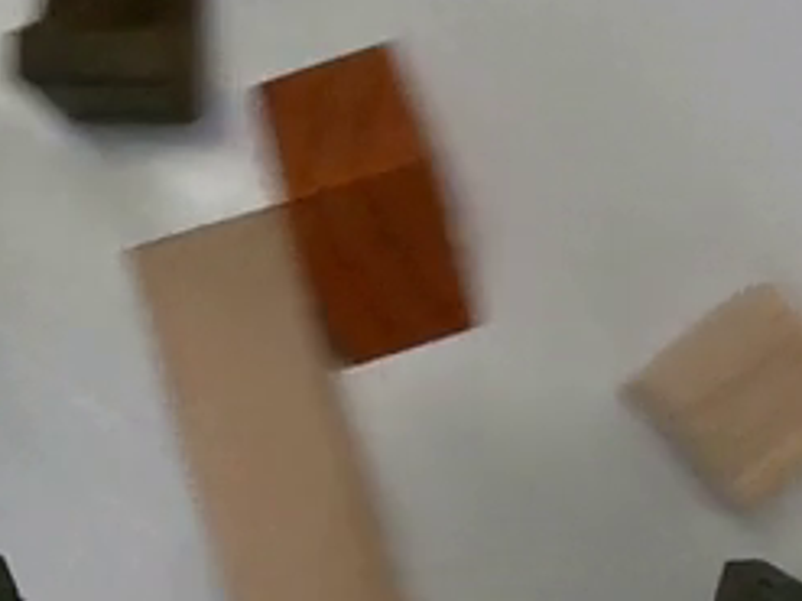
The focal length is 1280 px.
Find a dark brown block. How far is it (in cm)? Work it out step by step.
Pixel: (355, 154)
Opposite edges: (326, 64), (408, 348)
Apparent size = √((408 - 326)² + (348 - 64)²) = 296 px
Physical size ≈ 5.6 cm
Distance = focal length × physical size / apparent size = 1280 × 5.6 / 296 = 24.2 cm
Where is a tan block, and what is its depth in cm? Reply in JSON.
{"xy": [751, 397], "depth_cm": 22.1}
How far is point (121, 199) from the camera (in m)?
0.250
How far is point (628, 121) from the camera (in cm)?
24.9
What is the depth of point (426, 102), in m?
0.250
